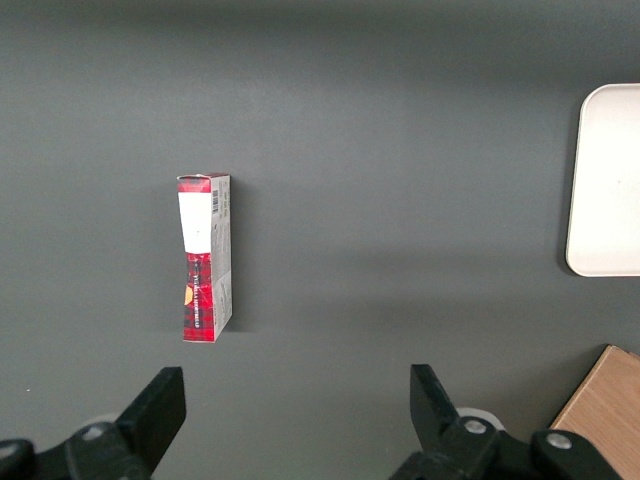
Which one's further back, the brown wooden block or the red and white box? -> The brown wooden block is the more distant one.
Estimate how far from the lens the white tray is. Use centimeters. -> Somewhere near 54.0 cm.
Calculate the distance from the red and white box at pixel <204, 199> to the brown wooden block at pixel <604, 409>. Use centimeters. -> roughly 60.0 cm
